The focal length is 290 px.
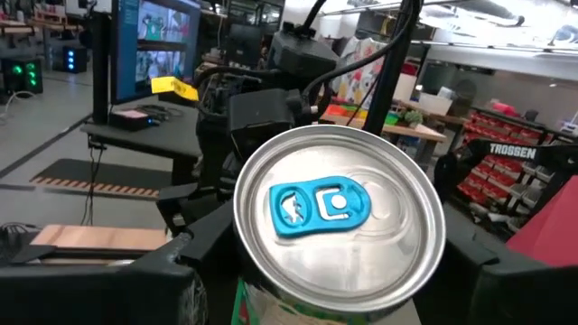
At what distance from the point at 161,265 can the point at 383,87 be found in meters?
0.652

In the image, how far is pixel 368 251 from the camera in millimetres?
76

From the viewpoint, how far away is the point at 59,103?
3952 millimetres

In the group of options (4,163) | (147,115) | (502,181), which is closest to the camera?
(147,115)

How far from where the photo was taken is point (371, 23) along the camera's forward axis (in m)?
4.703

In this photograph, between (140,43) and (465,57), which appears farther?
(465,57)

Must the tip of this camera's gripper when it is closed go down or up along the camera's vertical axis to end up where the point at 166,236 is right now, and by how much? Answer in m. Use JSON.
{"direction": "down", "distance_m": 0.183}

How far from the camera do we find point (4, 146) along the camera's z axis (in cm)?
268.0

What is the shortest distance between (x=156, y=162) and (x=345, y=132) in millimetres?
3279

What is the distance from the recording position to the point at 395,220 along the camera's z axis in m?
0.081

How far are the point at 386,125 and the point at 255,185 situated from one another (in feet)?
8.053

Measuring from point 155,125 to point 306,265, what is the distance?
1.326m

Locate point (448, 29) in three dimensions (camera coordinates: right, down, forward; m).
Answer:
(2.537, -2.201, 4.681)

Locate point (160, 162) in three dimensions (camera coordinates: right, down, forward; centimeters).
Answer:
(-138.6, -3.6, 308.4)

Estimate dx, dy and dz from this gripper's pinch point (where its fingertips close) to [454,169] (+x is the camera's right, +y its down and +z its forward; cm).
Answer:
(37.6, -1.0, 57.8)

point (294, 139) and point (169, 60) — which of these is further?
point (169, 60)

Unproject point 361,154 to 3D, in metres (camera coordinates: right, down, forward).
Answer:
(0.022, -0.003, 0.092)

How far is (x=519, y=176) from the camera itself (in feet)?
10.567

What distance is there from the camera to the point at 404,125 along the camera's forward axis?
2.475m

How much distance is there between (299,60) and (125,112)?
44.16 inches

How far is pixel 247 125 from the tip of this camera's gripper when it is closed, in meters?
0.111

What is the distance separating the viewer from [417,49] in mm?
5040

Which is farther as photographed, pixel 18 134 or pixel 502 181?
pixel 502 181

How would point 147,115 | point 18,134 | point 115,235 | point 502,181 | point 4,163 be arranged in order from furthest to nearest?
point 502,181 → point 18,134 → point 4,163 → point 147,115 → point 115,235

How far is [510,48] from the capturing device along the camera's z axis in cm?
435.5

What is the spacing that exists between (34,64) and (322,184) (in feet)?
17.558

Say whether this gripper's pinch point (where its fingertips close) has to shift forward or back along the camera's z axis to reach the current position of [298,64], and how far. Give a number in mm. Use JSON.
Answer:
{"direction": "forward", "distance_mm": 138}
